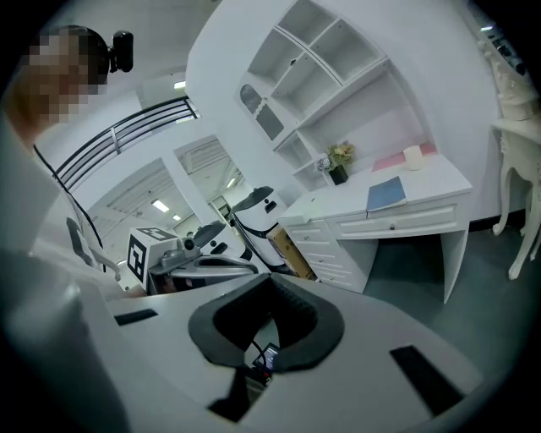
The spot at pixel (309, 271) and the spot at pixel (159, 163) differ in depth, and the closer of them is the spot at pixel (309, 271).
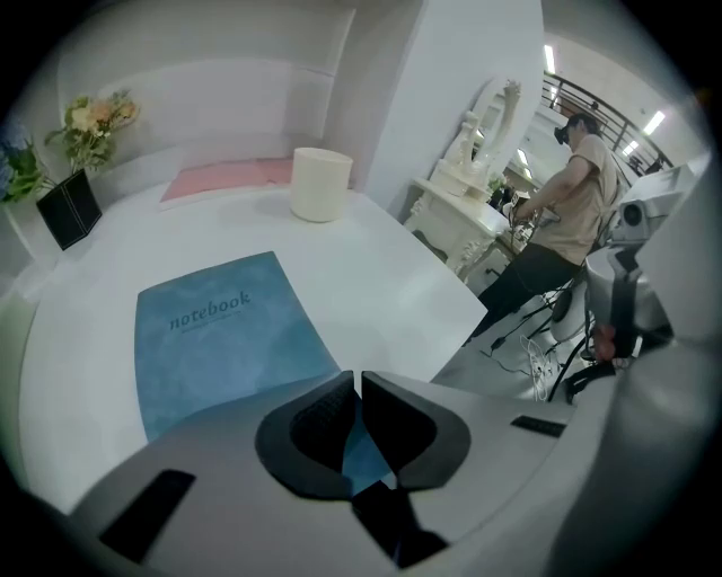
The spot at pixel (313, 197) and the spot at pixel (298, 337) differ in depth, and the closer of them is the spot at pixel (298, 337).
